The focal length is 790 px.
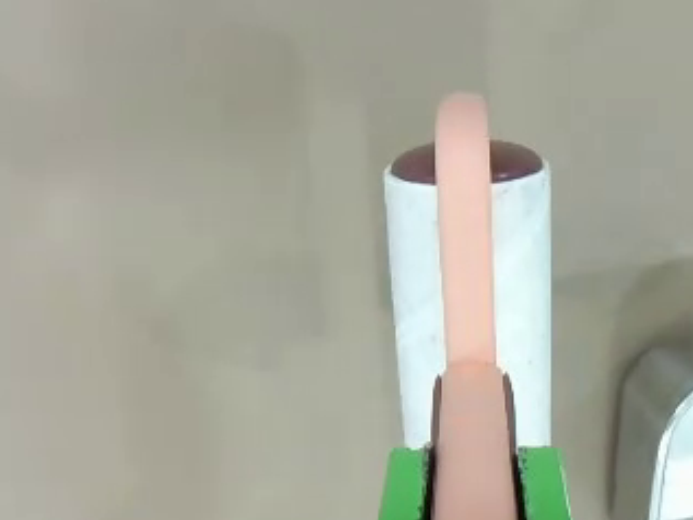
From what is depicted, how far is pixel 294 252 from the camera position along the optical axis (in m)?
0.29

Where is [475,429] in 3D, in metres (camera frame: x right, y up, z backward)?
(0.024, -0.032, -0.145)

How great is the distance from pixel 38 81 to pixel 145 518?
180 millimetres

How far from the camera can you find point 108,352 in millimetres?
296

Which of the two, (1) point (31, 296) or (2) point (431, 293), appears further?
(1) point (31, 296)

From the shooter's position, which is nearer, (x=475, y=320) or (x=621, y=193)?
(x=475, y=320)

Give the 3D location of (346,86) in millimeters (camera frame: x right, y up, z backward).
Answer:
(-1, 62, -280)

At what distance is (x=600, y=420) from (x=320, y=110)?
181 millimetres

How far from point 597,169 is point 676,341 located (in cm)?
8.9

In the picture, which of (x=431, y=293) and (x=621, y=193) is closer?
(x=431, y=293)

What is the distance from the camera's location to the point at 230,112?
0.28m

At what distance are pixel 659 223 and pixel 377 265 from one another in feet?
0.39

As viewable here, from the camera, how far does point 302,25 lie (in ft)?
0.89

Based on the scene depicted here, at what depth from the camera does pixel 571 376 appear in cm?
32.4

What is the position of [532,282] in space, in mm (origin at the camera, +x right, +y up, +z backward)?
(45, -5, -189)

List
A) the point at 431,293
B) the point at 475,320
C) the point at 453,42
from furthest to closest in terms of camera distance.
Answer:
the point at 453,42
the point at 431,293
the point at 475,320

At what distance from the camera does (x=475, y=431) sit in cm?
14.5

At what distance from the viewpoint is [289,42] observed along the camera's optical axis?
274 millimetres

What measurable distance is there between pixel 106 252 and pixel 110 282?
1.2 centimetres

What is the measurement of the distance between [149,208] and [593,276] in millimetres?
176

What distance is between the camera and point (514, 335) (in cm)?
18.8

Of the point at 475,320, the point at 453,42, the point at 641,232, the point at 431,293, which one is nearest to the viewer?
the point at 475,320

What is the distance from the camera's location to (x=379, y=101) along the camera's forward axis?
0.28 meters
